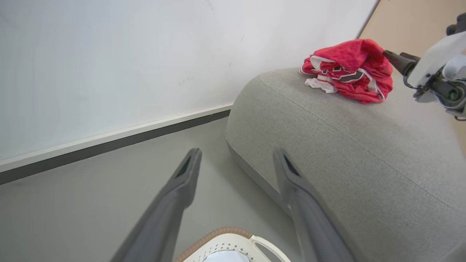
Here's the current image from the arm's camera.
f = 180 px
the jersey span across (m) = 0.118
